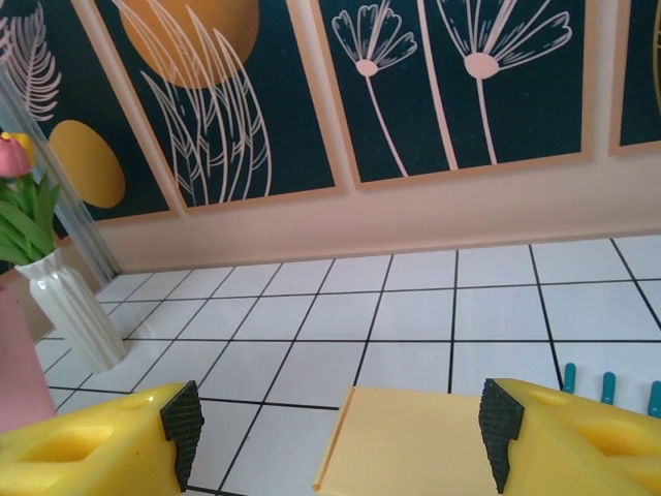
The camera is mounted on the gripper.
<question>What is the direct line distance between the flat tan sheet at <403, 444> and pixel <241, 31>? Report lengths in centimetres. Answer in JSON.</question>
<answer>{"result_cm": 56.8}</answer>
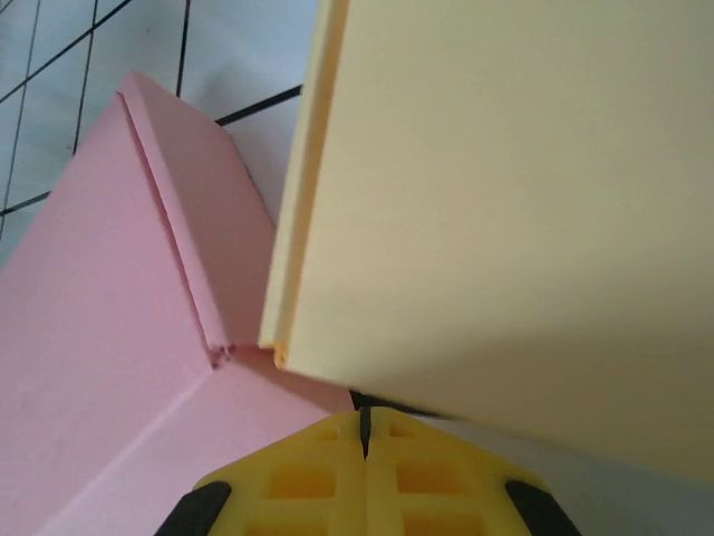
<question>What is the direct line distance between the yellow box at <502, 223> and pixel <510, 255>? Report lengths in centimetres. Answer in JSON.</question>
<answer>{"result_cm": 0.5}</answer>
